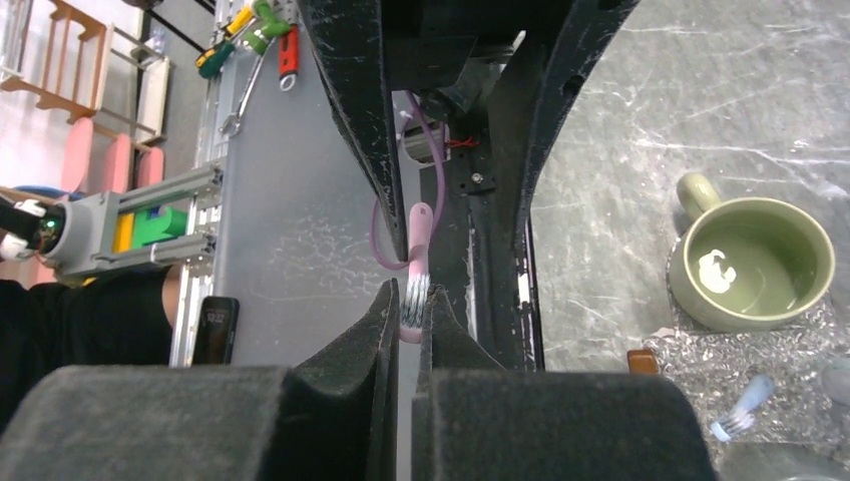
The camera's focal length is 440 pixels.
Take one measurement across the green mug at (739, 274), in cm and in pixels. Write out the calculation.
Actual size ≈ 10.5 cm
Edges: (722, 330), (765, 198)
Size in the image = √((765 − 722)² + (330 − 198)²) = 139 px
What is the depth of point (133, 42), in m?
2.468
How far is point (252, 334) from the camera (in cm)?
62.7
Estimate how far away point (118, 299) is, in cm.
85.5
